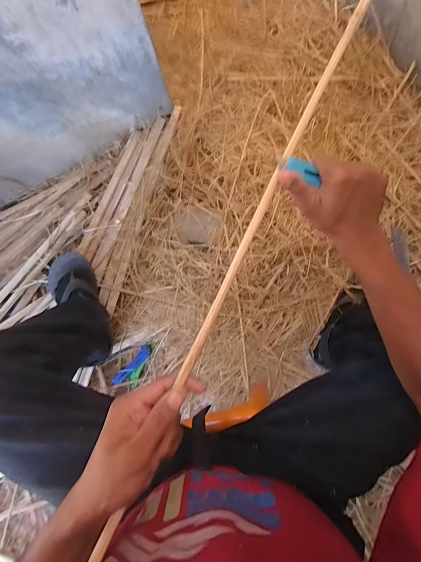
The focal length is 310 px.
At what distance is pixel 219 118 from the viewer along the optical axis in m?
0.891

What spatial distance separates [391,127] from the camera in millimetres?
822

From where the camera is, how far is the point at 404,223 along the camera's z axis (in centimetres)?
78.6

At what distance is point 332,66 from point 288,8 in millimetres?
976

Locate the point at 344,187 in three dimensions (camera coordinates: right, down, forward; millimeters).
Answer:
(141, -99, 304)

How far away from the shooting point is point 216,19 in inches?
40.39

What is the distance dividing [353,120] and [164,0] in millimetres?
860

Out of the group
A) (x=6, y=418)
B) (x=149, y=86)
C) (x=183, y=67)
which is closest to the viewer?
(x=6, y=418)

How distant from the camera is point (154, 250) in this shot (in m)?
0.891

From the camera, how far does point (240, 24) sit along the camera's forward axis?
101.6cm

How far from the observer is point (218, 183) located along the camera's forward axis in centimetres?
86.0

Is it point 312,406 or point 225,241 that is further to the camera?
point 225,241

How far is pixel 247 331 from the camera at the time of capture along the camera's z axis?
0.832 m

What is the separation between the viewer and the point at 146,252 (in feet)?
2.946

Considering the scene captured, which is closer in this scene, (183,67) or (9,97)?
(9,97)

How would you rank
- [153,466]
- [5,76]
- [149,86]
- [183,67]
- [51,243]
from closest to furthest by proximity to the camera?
[153,466], [5,76], [149,86], [51,243], [183,67]

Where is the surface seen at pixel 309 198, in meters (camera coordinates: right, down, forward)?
(0.107, -0.090, 0.317)

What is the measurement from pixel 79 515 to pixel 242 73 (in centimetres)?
106.7

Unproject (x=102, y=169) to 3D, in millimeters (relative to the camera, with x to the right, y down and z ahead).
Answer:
(-322, -341, 944)

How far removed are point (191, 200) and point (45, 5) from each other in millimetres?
496

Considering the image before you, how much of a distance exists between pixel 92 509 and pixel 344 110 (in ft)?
3.281

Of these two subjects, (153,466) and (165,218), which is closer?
(153,466)
